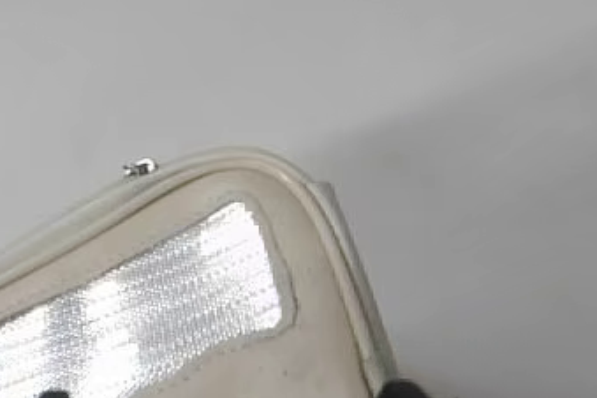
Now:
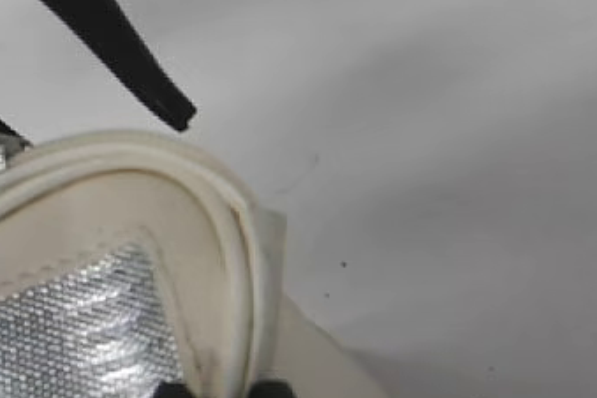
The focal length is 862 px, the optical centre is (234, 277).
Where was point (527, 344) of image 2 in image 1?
[481, 339]
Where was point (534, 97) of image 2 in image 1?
[480, 171]
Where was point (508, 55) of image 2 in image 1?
[460, 143]
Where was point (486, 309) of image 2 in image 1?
[452, 317]
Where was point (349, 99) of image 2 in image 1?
[346, 174]
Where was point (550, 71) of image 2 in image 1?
[490, 153]
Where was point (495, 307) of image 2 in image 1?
[458, 315]
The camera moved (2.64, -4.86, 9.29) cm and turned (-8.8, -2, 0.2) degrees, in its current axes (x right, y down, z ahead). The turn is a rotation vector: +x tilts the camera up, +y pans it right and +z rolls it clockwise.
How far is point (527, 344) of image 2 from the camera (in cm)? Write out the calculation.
In image 1: (481, 339)
Lens distortion: small
Corrected for the turn = (481, 339) rotated by (8.8, 2, -0.2) degrees = (514, 205)
Parallax in y = 205 − 344 = -139 px
Pixels from centre = 205 − 277 = -72 px
Depth = (focal length × move down − pixels from centre × move ahead) ÷ parallax = (862 × (-4.86) − (-72) × 9.29) ÷ (-139) = (-4189.32 − (-668.88)) ÷ (-139) = -3520.44 ÷ (-139) = 25.3 cm
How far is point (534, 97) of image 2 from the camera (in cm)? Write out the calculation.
In image 1: (480, 171)
Lens distortion: small
Corrected for the turn = (480, 171) rotated by (8.8, 2, -0.2) degrees = (521, 30)
Parallax in y = 30 − 97 = -67 px
Pixels from centre = 30 − 277 = -247 px
Depth = (focal length × move down − pixels from centre × move ahead) ÷ parallax = (862 × (-4.86) − (-247) × 9.29) ÷ (-67) = (-4189.32 − (-2294.63)) ÷ (-67) = -1894.69 ÷ (-67) = 28.3 cm
